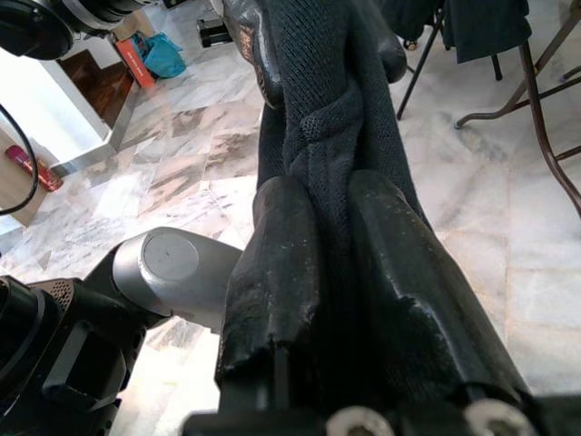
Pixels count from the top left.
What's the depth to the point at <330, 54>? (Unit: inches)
About 3in.
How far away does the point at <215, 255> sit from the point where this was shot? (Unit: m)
About 0.33m.
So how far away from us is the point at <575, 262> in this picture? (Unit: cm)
About 81cm.
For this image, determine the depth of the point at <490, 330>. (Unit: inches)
About 3in.
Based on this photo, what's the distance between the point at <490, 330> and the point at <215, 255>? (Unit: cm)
About 28cm.
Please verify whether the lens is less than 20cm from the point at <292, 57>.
Yes.
